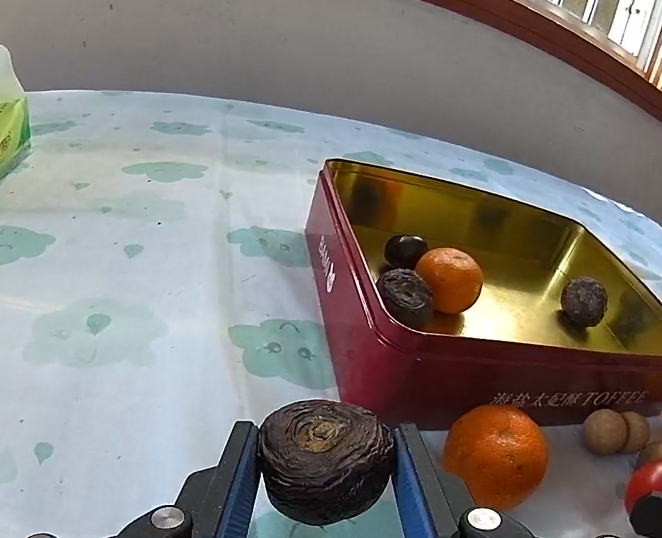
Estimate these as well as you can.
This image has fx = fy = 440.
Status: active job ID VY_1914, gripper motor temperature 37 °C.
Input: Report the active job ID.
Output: The active job ID is VY_1914.
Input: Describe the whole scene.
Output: A two-fingered gripper holds a dark, wrinkled round object above a pale blue cloth printed with green clouds. To the right is an open red tin with a gold inside, holding an orange fruit and some dark round items. Another orange fruit and a few small brown and red items sit in front of the tin.
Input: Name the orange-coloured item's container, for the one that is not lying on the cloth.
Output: The red tin with a gold interior
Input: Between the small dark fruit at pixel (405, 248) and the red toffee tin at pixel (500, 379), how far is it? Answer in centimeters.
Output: Approximately 12.3 centimeters.
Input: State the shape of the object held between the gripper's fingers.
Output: Roughly round, slightly flattened
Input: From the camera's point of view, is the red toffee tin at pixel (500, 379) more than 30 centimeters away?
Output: no
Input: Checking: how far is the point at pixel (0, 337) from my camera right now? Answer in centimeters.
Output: About 15.6 centimeters from the camera.
